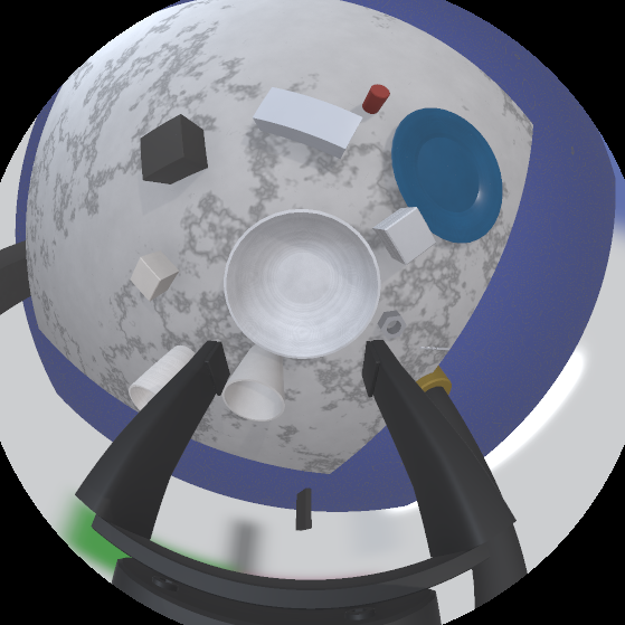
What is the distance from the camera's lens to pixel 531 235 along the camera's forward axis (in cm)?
86.9

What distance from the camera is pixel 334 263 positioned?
0.238 m

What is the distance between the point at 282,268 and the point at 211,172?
152mm

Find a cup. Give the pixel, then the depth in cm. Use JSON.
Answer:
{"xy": [255, 394], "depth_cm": 26.8}

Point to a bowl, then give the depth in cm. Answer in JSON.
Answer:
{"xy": [302, 283], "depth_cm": 25.0}

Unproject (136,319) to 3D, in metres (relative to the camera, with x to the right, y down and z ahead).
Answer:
(-0.300, 0.012, 0.272)

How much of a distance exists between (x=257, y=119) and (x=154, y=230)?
196 millimetres

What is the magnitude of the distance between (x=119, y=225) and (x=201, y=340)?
0.233 metres

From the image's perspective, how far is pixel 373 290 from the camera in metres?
0.208

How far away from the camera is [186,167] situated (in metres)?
0.162

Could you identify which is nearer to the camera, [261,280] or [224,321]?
[261,280]

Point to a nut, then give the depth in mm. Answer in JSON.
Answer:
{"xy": [396, 328], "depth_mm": 272}

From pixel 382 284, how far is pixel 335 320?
0.076m

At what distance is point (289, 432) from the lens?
0.380 metres

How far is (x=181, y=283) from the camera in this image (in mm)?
250

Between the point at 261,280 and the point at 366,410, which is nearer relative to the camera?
the point at 261,280

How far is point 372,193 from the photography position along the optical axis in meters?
0.209

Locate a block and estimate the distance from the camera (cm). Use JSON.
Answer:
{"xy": [405, 235], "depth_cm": 18.7}

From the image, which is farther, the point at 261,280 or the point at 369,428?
the point at 369,428

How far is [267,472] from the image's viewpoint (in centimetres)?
197.2

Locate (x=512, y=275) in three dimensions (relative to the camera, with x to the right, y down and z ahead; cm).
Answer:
(143.0, -26.2, 100.6)
